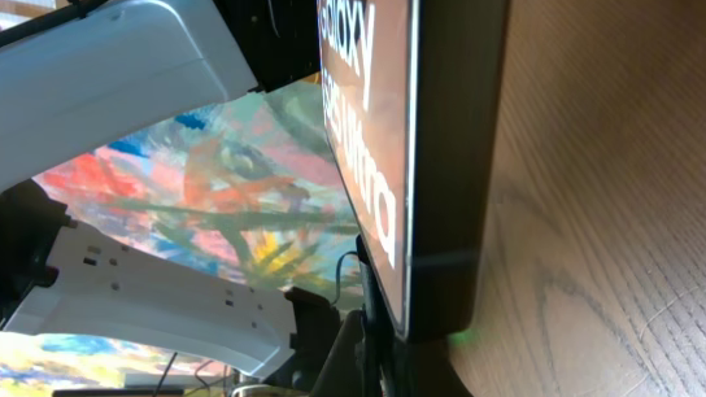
For the spot at 146,363 and the spot at 4,254, how much farther from the camera is the first?
a: 128.3 inches b: 190.6 inches c: 58.2 inches d: 86.4 inches
c
Looking at this photo, what's the depth of the spot at 563,47?
a: 12.3 inches b: 7.5 inches
a
Determine whether the spot at 556,379 is positioned farther from the camera than the spot at 52,66.
a: Yes b: No
a
Any idea how far the spot at 556,379 is from the spot at 595,139?
a: 10.8 inches b: 6.8 inches
b
